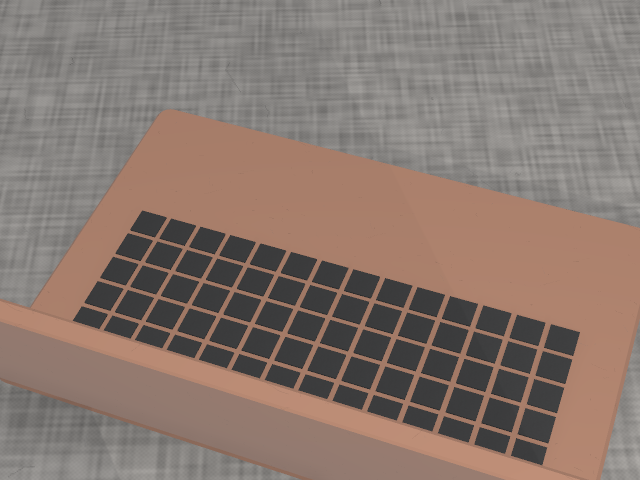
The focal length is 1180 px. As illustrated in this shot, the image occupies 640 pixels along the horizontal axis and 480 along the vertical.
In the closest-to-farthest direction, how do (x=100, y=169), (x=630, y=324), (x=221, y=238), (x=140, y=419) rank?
(x=140, y=419) → (x=630, y=324) → (x=221, y=238) → (x=100, y=169)

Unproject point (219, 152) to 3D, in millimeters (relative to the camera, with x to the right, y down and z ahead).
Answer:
(-62, -54, 734)

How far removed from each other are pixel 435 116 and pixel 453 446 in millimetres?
410

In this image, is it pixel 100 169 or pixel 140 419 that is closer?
pixel 140 419

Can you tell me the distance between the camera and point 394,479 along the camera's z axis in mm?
480

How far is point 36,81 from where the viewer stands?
0.798m

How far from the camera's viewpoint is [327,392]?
0.617m

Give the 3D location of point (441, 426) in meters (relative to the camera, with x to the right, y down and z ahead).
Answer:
(0.062, 0.095, 0.603)

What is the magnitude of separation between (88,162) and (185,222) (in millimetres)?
93

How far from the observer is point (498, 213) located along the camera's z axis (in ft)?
2.290

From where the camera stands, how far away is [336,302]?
25.85 inches

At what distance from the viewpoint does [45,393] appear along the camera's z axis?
0.629m

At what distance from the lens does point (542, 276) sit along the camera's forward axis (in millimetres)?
666

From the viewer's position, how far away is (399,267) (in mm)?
672

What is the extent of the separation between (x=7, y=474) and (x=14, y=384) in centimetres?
5.3

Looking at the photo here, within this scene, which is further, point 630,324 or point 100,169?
point 100,169

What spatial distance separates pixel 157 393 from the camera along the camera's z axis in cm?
47.3

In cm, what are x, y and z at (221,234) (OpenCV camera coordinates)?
(-5.7, -0.3, 68.9)

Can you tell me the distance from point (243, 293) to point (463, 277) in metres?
0.124

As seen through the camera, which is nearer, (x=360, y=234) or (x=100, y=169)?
(x=360, y=234)

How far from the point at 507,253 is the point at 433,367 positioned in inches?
3.63

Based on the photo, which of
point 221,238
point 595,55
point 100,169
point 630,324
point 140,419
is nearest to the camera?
point 140,419

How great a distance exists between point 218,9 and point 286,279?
0.866 feet
